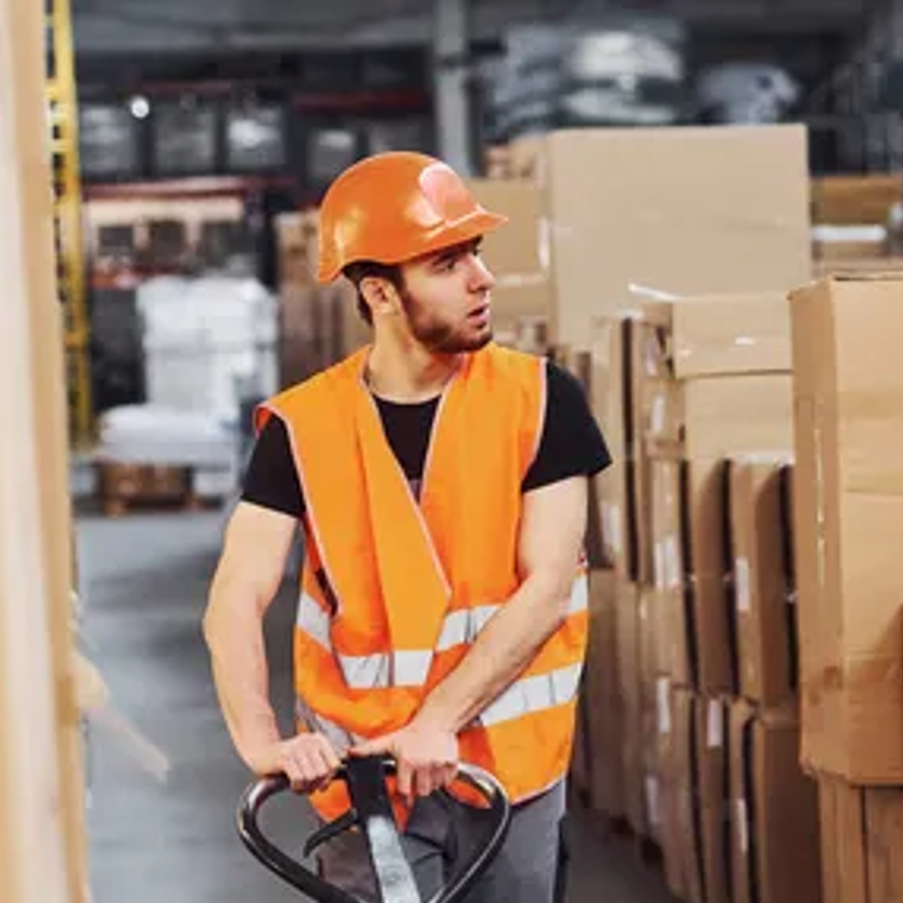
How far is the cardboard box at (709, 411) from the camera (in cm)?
627.0
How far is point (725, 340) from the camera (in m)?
6.22
